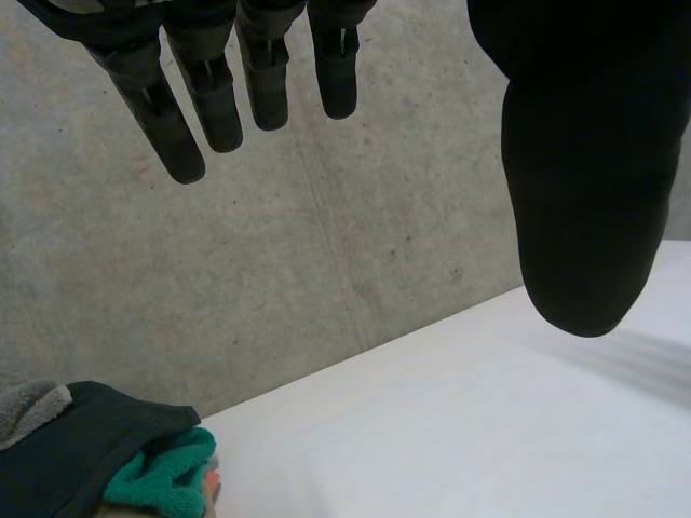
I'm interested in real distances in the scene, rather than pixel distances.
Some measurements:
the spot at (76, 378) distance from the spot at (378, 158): 59.5cm
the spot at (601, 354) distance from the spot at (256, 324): 49.9cm
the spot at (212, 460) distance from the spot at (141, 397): 18.9cm
